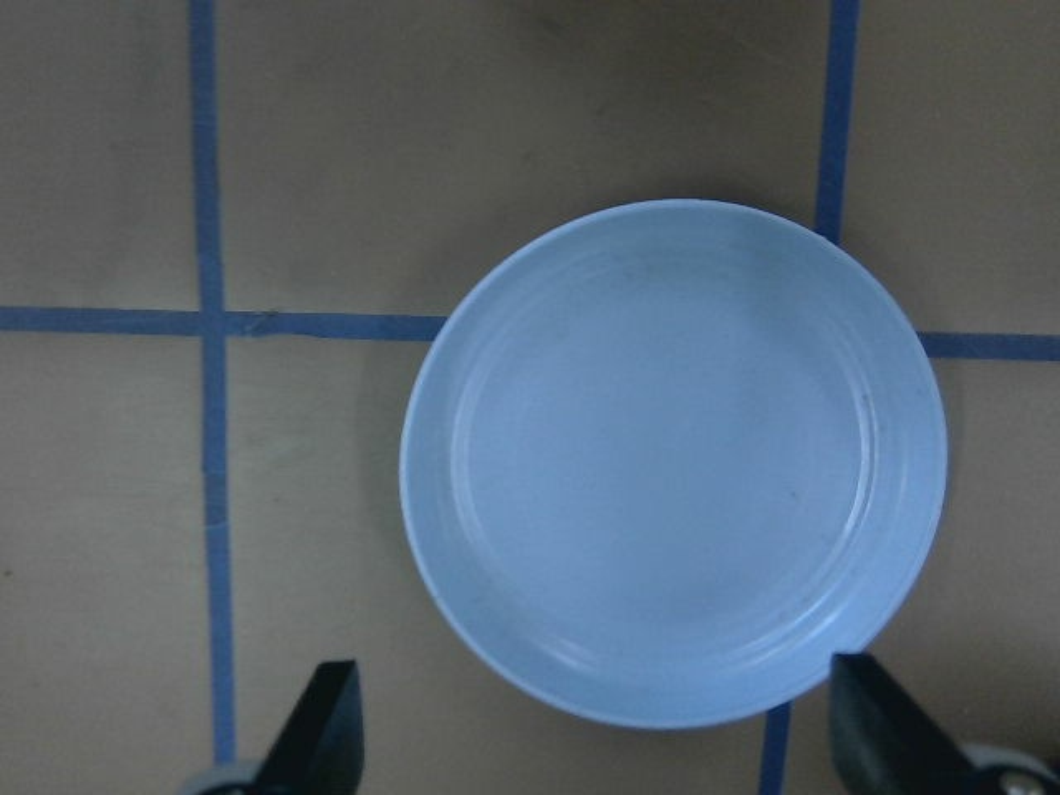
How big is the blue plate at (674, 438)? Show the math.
Real size: about 20.2 cm
Edge pixels: (401, 464), (944, 464)
Size in the image = 944 - 401 = 543 px
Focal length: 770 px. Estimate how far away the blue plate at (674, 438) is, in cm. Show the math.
Distance from the camera = focal length * real size / size in the image = 770 * 20.2 / 543 = 28.6 cm
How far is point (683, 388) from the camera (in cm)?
29.9
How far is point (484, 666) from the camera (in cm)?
32.6
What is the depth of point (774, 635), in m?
0.306
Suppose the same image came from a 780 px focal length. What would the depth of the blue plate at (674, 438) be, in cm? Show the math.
Distance from the camera = focal length * real size / size in the image = 780 * 20.2 / 543 = 29.0 cm
